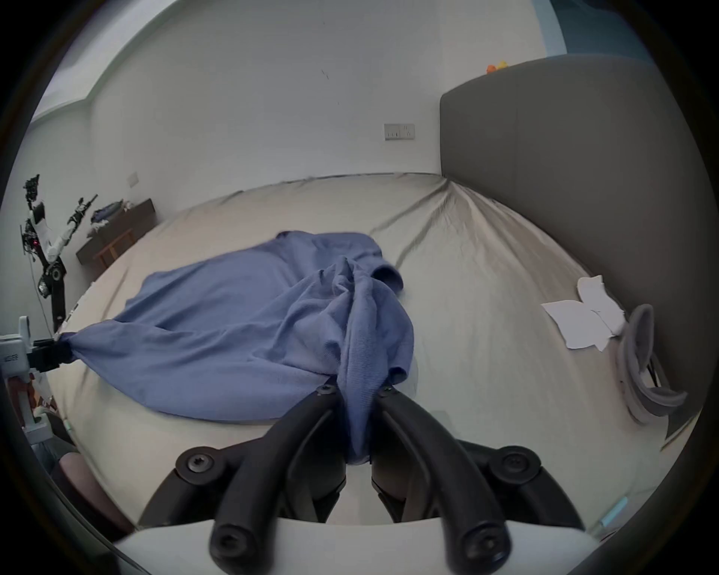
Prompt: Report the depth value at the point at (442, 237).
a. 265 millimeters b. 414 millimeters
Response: b

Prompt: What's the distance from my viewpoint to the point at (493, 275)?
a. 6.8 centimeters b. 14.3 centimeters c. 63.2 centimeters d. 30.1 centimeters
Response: d

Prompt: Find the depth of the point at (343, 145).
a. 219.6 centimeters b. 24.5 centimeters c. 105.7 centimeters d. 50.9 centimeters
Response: c

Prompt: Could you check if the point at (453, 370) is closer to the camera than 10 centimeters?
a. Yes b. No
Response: b

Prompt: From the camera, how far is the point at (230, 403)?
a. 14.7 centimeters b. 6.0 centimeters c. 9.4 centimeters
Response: a

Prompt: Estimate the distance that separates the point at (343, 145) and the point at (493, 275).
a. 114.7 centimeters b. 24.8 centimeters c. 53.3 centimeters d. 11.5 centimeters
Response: a

